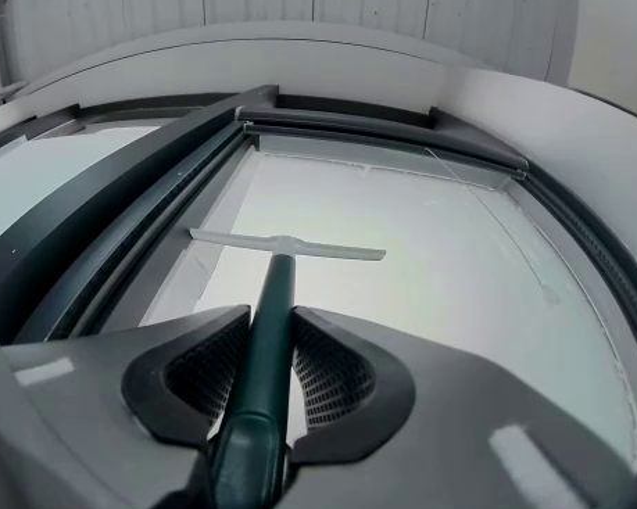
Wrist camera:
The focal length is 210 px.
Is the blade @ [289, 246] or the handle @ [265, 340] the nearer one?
the handle

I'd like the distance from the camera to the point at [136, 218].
~14.4 cm

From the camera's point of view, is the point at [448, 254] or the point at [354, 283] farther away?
the point at [448, 254]

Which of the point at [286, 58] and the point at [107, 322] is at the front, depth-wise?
the point at [107, 322]

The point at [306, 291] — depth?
~23.2 cm

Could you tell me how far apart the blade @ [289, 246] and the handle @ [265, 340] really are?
~8.0 cm

